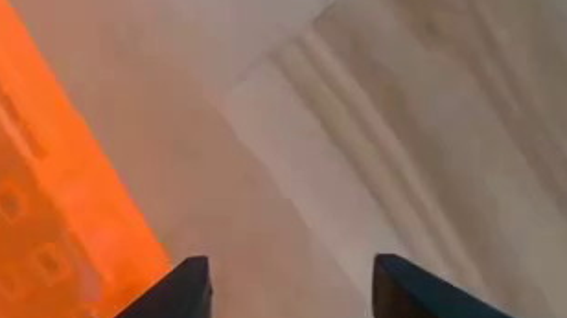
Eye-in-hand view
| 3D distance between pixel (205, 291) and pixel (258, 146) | 5.6 centimetres. |
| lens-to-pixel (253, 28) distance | 13.3 centimetres. |
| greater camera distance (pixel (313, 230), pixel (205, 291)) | Pixel (313, 230). |
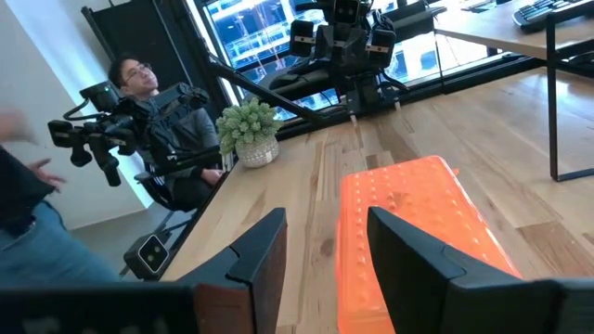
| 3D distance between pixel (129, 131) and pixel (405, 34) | 90.4 centimetres. |
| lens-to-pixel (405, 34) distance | 101.6 centimetres. |
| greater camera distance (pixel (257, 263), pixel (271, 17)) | Pixel (271, 17). |
